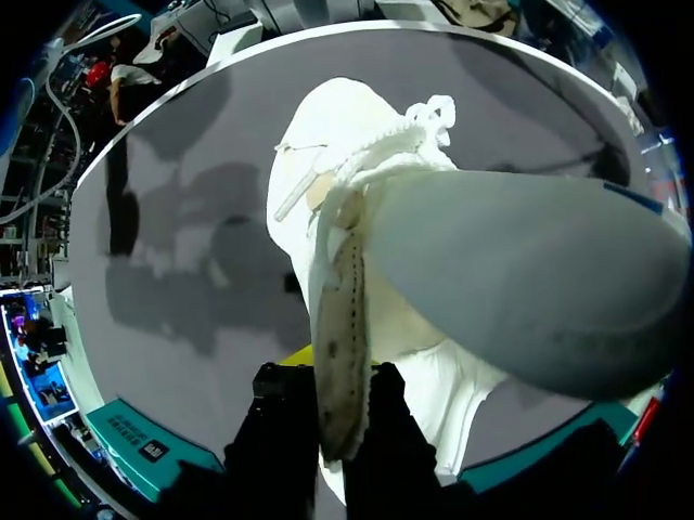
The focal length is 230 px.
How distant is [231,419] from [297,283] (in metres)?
0.222

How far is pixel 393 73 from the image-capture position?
0.187m

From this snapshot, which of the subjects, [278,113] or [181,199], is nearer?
[278,113]

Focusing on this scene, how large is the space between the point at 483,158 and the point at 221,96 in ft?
1.060

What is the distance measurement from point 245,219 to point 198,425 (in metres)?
0.330

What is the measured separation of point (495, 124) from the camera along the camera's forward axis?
172mm

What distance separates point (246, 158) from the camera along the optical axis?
212 mm

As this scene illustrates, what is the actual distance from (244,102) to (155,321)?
31.8 centimetres

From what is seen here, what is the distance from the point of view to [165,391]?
0.813 ft

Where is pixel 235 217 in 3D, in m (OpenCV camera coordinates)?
(-0.106, -0.043, 0.215)

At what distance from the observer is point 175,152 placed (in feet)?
0.758

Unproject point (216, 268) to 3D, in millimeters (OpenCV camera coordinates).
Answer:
(-132, 9, 220)

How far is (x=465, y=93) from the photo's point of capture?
17.6 centimetres

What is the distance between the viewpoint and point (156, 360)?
246 millimetres

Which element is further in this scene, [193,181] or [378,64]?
[193,181]

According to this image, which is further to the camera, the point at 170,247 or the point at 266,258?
the point at 170,247

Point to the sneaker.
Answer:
(358, 141)

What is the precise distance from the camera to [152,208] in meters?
0.238
